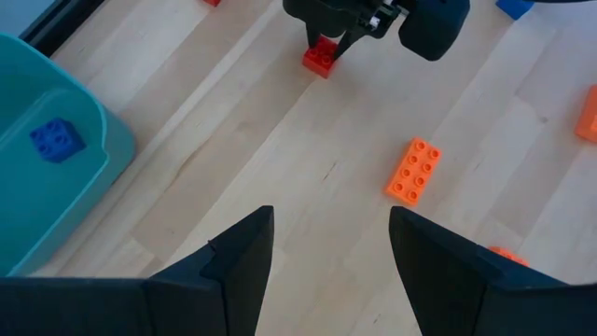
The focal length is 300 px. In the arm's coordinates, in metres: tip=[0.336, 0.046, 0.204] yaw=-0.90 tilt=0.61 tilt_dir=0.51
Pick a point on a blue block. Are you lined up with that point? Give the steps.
Blue block: pixel (54, 136)
Going straight down, the gripper lands at: (289, 240)
Offset right in the picture ≈ -0.230 m
Offset up in the picture ≈ 0.097 m
Picture right, in the arm's axes = (cos(yaw), sin(yaw)) = (cos(-0.90), sin(-0.90)) = (0.622, -0.783)
Picture up, in the arm's axes = (-sin(yaw), cos(yaw)) = (0.783, 0.622)
Move = offset right × picture right + offset up × picture up = -0.230 × (0.622, -0.783) + 0.097 × (0.783, 0.622) = (-0.067, 0.240) m
New position = tip + move = (0.336, 0.046) + (-0.067, 0.240) = (0.269, 0.286) m
Length of the move = √((-0.067)² + 0.240²) = 0.249 m
Lined up (within 0.02 m)? 0.249 ≥ 0.02, so no
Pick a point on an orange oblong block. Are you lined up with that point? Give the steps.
Orange oblong block: pixel (405, 188)
Going straight down, the gripper lands at: (289, 240)
Offset right in the picture ≈ 0.114 m
Offset up in the picture ≈ 0.050 m
Picture right, in the arm's axes = (cos(yaw), sin(yaw)) = (cos(-0.90), sin(-0.90)) = (0.622, -0.783)
Picture up, in the arm's axes = (-sin(yaw), cos(yaw)) = (0.783, 0.622)
Move = offset right × picture right + offset up × picture up = 0.114 × (0.622, -0.783) + 0.050 × (0.783, 0.622) = (0.110, -0.058) m
New position = tip + move = (0.336, 0.046) + (0.110, -0.058) = (0.446, -0.012) m
Length of the move = √(0.110² + (-0.058)²) = 0.124 m
Lined up (within 0.02 m)? 0.124 ≥ 0.02, so no
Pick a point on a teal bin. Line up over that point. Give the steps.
Teal bin: pixel (50, 191)
Going straight down, the gripper lands at: (289, 240)
Offset right in the picture ≈ -0.242 m
Offset up in the picture ≈ 0.047 m
Picture right, in the arm's axes = (cos(yaw), sin(yaw)) = (cos(-0.90), sin(-0.90)) = (0.622, -0.783)
Picture up, in the arm's axes = (-sin(yaw), cos(yaw)) = (0.783, 0.622)
Move = offset right × picture right + offset up × picture up = -0.242 × (0.622, -0.783) + 0.047 × (0.783, 0.622) = (-0.114, 0.219) m
New position = tip + move = (0.336, 0.046) + (-0.114, 0.219) = (0.222, 0.265) m
Length of the move = √((-0.114)² + 0.219²) = 0.247 m
Lined up to begin with (within 0.02 m)? 0.247 ≥ 0.02, so no
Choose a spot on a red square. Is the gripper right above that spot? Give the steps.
Red square: pixel (318, 57)
Going straight down, the gripper lands at: (289, 240)
Offset right in the picture ≈ 0.027 m
Offset up in the picture ≈ 0.187 m
Picture right, in the arm's axes = (cos(yaw), sin(yaw)) = (cos(-0.90), sin(-0.90)) = (0.622, -0.783)
Picture up, in the arm's axes = (-sin(yaw), cos(yaw)) = (0.783, 0.622)
Move = offset right × picture right + offset up × picture up = 0.027 × (0.622, -0.783) + 0.187 × (0.783, 0.622) = (0.163, 0.095) m
New position = tip + move = (0.336, 0.046) + (0.163, 0.095) = (0.499, 0.141) m
Length of the move = √(0.163² + 0.095²) = 0.189 m
Lined up (within 0.02 m)? 0.189 ≥ 0.02, so no
